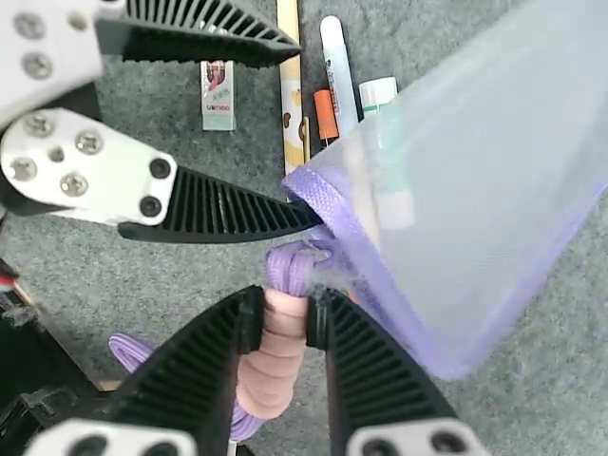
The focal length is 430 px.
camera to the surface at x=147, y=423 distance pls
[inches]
3.1 inches
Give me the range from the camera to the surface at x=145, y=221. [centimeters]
11.8 centimeters
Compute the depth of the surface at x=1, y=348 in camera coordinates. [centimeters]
24.3 centimeters
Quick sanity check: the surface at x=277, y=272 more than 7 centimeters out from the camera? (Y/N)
Y
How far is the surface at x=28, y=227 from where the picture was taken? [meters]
0.241 meters
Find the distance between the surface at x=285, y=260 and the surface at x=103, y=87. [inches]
6.9 inches
